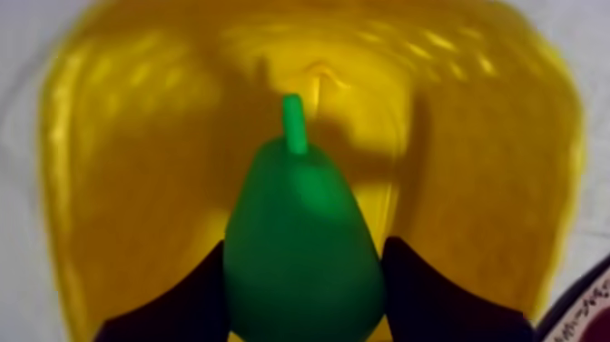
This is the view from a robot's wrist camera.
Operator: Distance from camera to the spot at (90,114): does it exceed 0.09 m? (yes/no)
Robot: yes
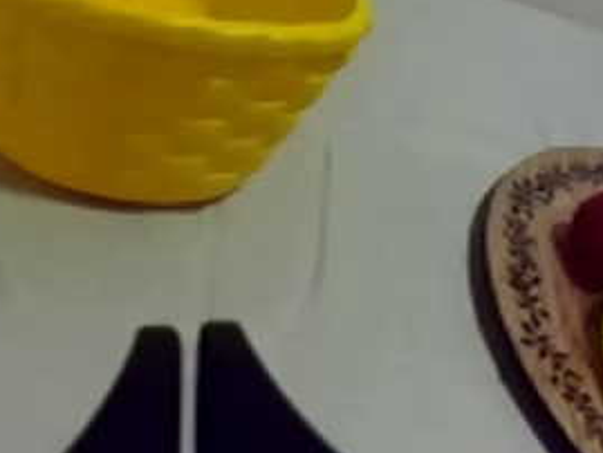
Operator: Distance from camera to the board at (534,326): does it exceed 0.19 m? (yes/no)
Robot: yes
